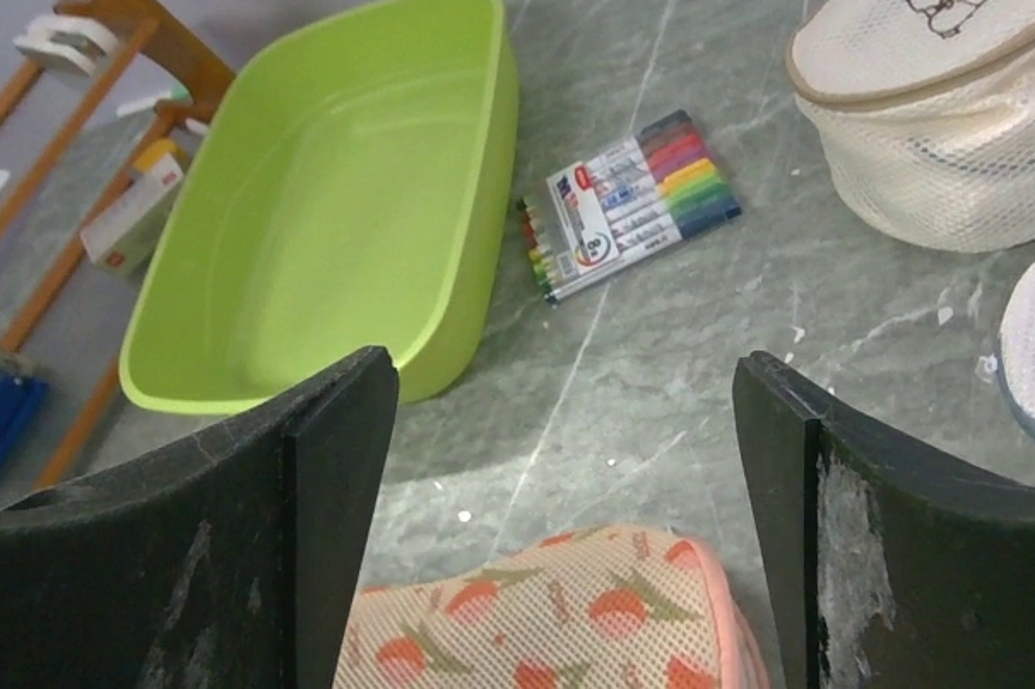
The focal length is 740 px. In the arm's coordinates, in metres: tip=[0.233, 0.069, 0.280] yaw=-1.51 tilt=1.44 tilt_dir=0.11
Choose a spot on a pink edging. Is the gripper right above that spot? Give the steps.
Pink edging: at (731, 628)
Where the gripper would land: (784, 590)
Gap right in the picture ≈ -0.014 m
Gap up in the picture ≈ -0.023 m
Picture right, in the arm's axes = (cos(yaw), sin(yaw)) = (cos(-1.51), sin(-1.51)) = (0.061, -0.998)
Picture up, in the arm's axes = (-sin(yaw), cos(yaw)) = (0.998, 0.061)
Move = gap right · picture right + gap up · picture up = -0.014 · (0.061, -0.998) + (-0.023) · (0.998, 0.061) = (-0.024, 0.013) m
New position = tip + move = (0.233, 0.069) + (-0.024, 0.013) = (0.209, 0.082) m
Length of the move = √((-0.024)² + 0.013²) = 0.027 m
Lined up (within 0.02 m)? 0.027 ≥ 0.02, so no
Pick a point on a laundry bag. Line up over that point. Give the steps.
Laundry bag: at (969, 106)
Where the gripper would land: (784, 590)
Gap right in the picture ≈ 0.127 m
Gap up in the picture ≈ 0.187 m
Picture right, in the arm's axes = (cos(yaw), sin(yaw)) = (cos(-1.51), sin(-1.51)) = (0.061, -0.998)
Picture up, in the arm's axes = (-sin(yaw), cos(yaw)) = (0.998, 0.061)
Move = gap right · picture right + gap up · picture up = 0.127 · (0.061, -0.998) + 0.187 · (0.998, 0.061) = (0.194, -0.115) m
New position = tip + move = (0.233, 0.069) + (0.194, -0.115) = (0.427, -0.046) m
Length of the move = √(0.194² + (-0.115)²) = 0.226 m
Lined up before the move (within 0.02 m)? 0.226 ≥ 0.02, so no
